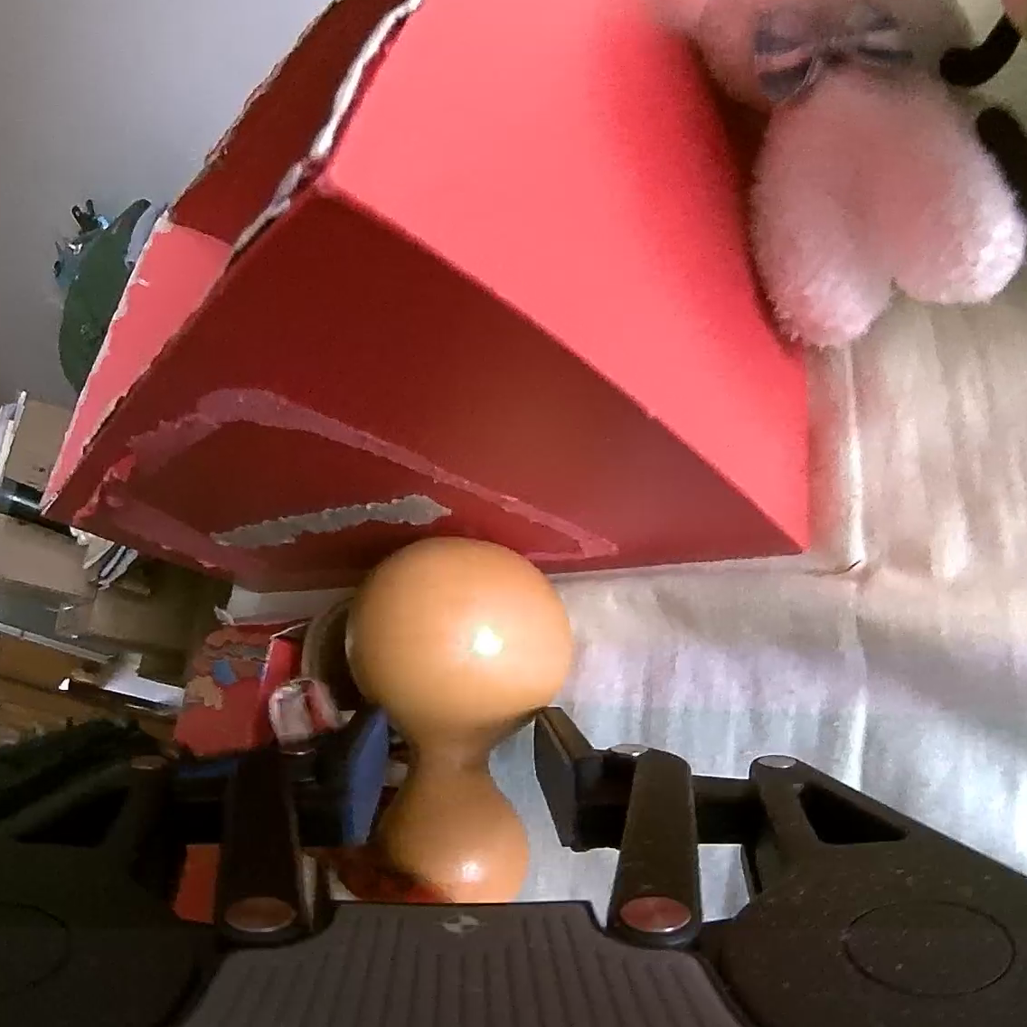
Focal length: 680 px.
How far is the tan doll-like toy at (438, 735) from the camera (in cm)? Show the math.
True size ≈ 7.4 cm
Endpoints: (409, 874), (480, 542)
Size in pixels = √((480 - 409)² + (874 - 542)²) = 340 px
Depth = focal length · true size / size in pixels = 680 · 7.4 / 340 = 14.8 cm
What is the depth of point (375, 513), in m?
0.177
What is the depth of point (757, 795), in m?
0.079
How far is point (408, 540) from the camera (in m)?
0.195
